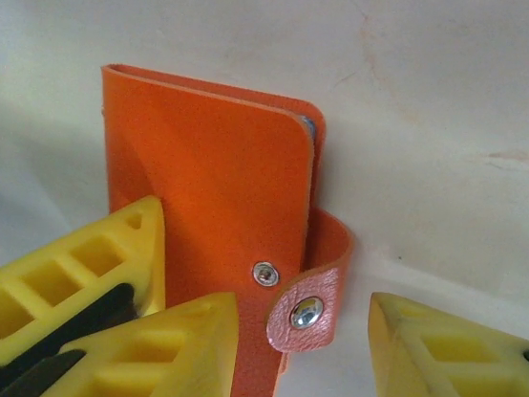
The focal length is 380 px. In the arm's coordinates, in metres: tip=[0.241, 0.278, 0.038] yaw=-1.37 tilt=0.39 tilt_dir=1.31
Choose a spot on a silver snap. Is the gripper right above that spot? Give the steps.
Silver snap: at (306, 313)
Spot straight below the gripper: (306, 304)
Error right in the picture ~ -0.001 m
Error up in the picture ~ -0.005 m
Picture right, in the arm's axes = (cos(yaw), sin(yaw)) = (cos(-1.37), sin(-1.37)) = (0.199, -0.980)
Picture up, in the arm's axes = (-sin(yaw), cos(yaw)) = (0.980, 0.199)
Move = error right * picture right + error up * picture up = -0.001 * (0.199, -0.980) + (-0.005) * (0.980, 0.199) = (-0.005, 0.000) m
New position = tip + move = (0.241, 0.278) + (-0.005, 0.000) = (0.236, 0.278) m
Length of the move = sqrt((-0.005)**2 + 0.000**2) = 0.005 m
Lined up (within 0.02 m)? 0.005 < 0.02, so yes
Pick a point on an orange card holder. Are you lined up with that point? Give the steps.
Orange card holder: at (215, 186)
Spot straight below the gripper: (306, 304)
Error right in the picture ~ -0.030 m
Error up in the picture ~ 0.027 m
Picture right, in the arm's axes = (cos(yaw), sin(yaw)) = (cos(-1.37), sin(-1.37)) = (0.199, -0.980)
Picture up, in the arm's axes = (-sin(yaw), cos(yaw)) = (0.980, 0.199)
Move = error right * picture right + error up * picture up = -0.030 * (0.199, -0.980) + 0.027 * (0.980, 0.199) = (0.020, 0.035) m
New position = tip + move = (0.241, 0.278) + (0.020, 0.035) = (0.261, 0.313) m
Length of the move = sqrt(0.020**2 + 0.035**2) = 0.040 m
Lined up (within 0.02 m)? 0.040 >= 0.02, so no
